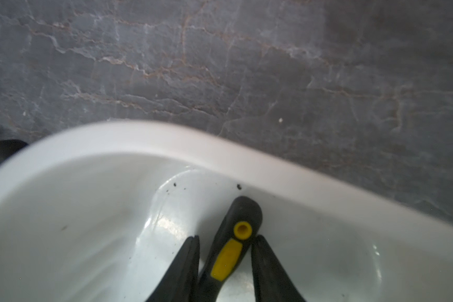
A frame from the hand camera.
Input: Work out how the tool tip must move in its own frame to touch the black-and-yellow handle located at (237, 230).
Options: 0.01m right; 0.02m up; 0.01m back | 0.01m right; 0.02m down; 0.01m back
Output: 0.01m right; 0.02m up; 0.01m back
